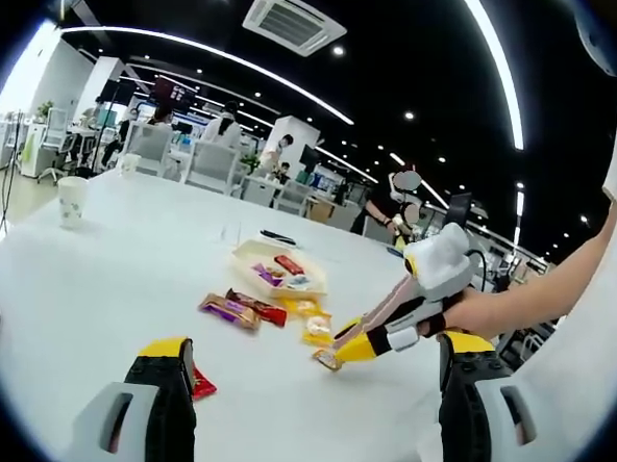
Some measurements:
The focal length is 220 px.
(1) What's the camera's distance to point 279,262?
[A] 0.3 metres
[B] 0.5 metres
Solution: B
(2) In three-dimensional space, how far apart are point 346,130 and point 461,184?
[A] 3.3 metres
[B] 5.7 metres
Solution: A
(3) From where this photo was taken, how far away is point 294,55?
[A] 9.0 metres
[B] 6.0 metres
[C] 2.7 metres
[D] 4.0 metres
Solution: C
(4) Estimate the camera's range to point 300,75.
[A] 15.6 metres
[B] 9.2 metres
[C] 3.2 metres
[D] 5.5 metres
Solution: C
(5) How far is point 309,65 from me, looking through this camera?
[A] 1.7 metres
[B] 2.9 metres
Solution: B
